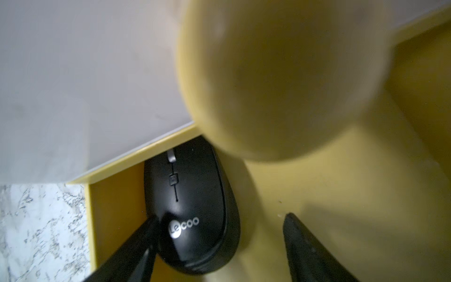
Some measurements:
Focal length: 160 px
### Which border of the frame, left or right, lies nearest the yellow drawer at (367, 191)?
right

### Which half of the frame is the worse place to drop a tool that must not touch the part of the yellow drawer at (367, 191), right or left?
right

